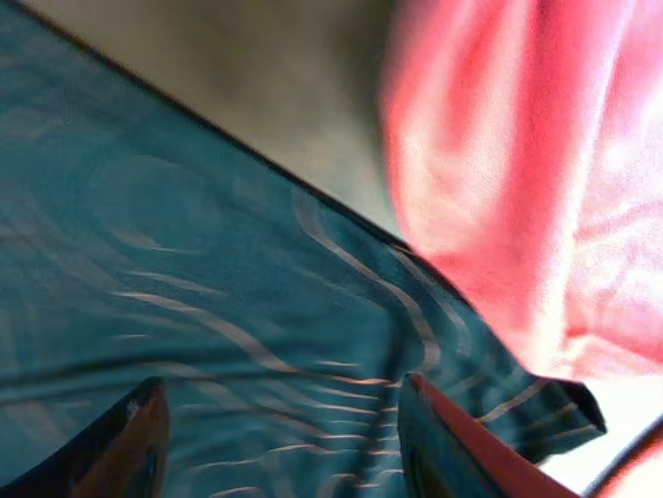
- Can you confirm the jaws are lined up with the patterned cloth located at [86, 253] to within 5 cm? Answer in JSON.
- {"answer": false}
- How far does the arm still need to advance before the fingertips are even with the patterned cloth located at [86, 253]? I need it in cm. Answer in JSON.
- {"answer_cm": 11.0}
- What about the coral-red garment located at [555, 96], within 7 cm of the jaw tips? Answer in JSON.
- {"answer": false}
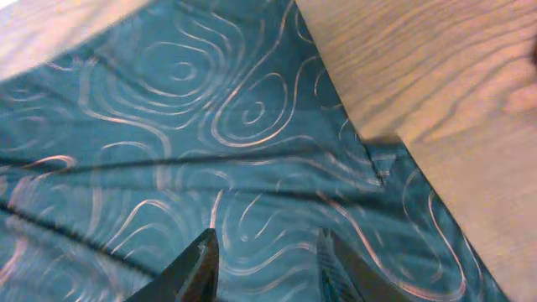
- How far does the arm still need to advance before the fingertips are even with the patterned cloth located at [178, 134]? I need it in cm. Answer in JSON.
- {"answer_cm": 20.3}
